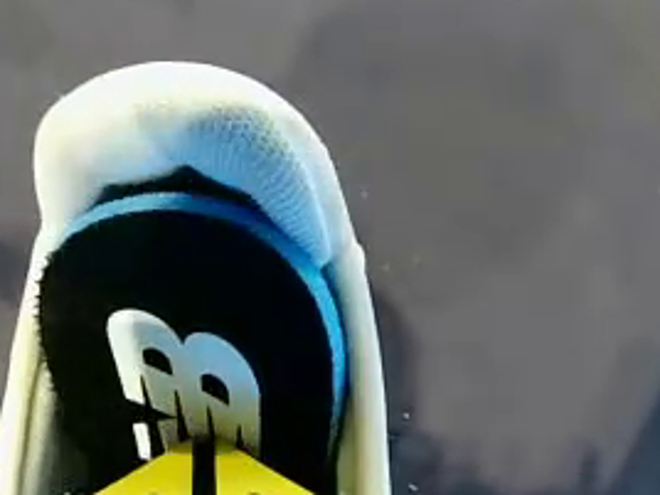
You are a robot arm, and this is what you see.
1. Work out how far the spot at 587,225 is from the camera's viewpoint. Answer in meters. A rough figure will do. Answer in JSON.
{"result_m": 0.20}
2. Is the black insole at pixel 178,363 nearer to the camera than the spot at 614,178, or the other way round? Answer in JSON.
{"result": "black insole at pixel 178,363"}
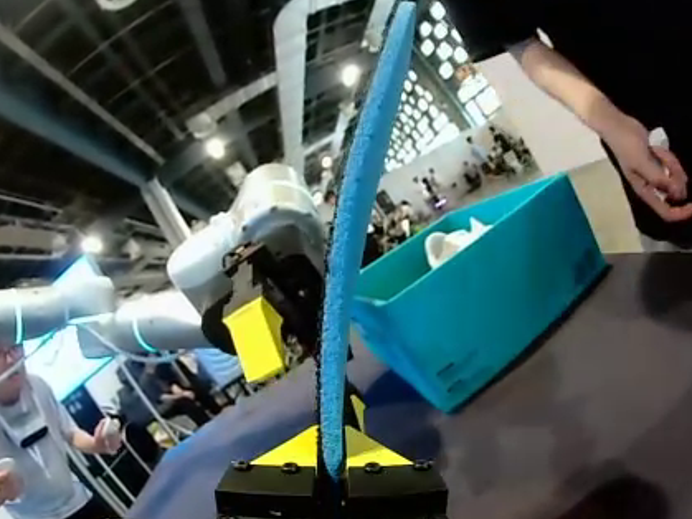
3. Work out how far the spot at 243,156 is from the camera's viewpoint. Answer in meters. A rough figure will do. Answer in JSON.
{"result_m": 7.43}
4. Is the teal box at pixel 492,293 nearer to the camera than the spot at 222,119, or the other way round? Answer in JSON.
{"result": "teal box at pixel 492,293"}
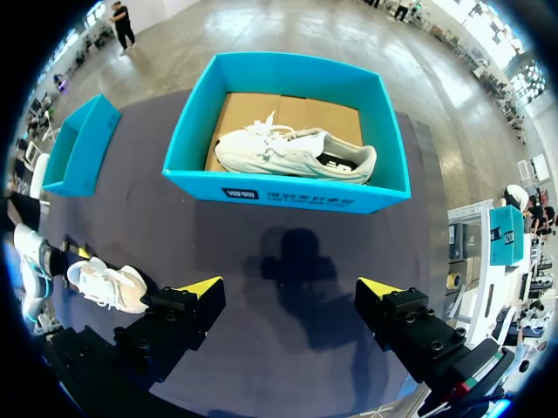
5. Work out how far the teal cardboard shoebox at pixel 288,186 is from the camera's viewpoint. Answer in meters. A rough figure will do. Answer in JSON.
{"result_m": 0.24}
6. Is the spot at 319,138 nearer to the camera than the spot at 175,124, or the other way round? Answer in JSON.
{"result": "spot at 319,138"}
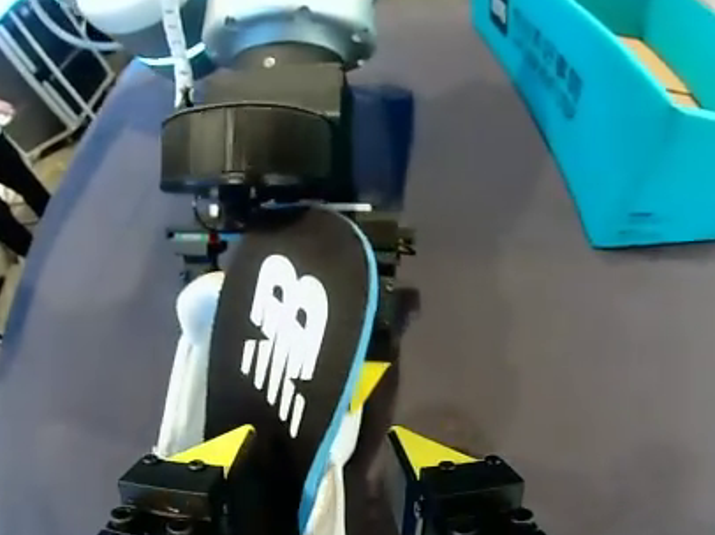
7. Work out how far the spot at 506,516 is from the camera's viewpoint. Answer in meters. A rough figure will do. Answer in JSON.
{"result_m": 0.07}
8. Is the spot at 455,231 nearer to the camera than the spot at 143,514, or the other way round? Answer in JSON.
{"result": "spot at 143,514"}
